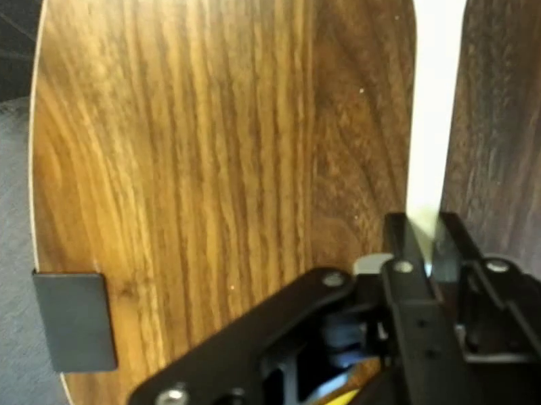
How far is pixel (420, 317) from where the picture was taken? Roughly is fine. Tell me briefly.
Looks like 10 cm.
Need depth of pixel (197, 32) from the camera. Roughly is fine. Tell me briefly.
Pixel (197, 32) sits about 17 cm away.
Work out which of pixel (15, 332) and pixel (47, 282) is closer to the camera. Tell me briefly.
That would be pixel (47, 282).
